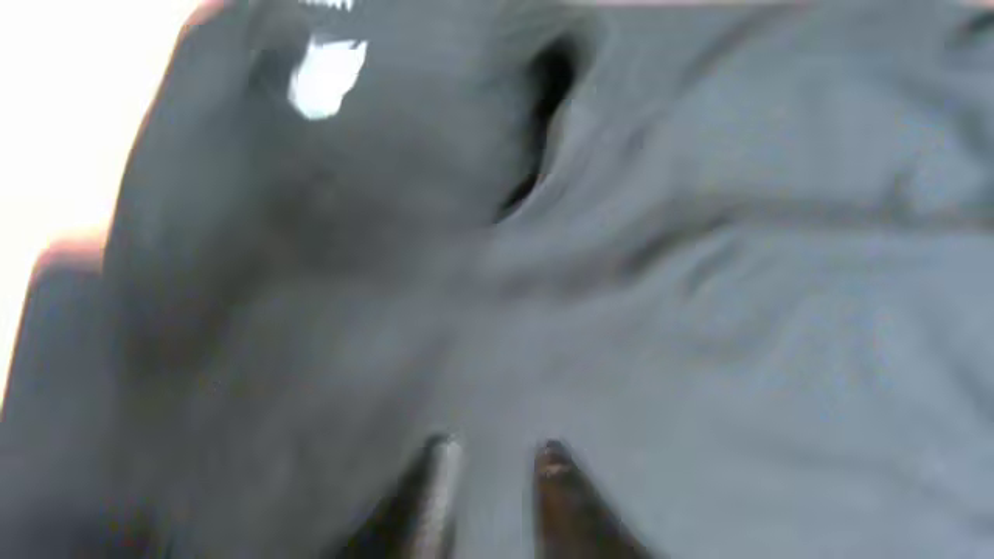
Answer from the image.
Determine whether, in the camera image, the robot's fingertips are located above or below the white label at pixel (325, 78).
below
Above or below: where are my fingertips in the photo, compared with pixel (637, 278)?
below
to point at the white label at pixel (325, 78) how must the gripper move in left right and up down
2.4 in to the left, then 2.3 in up
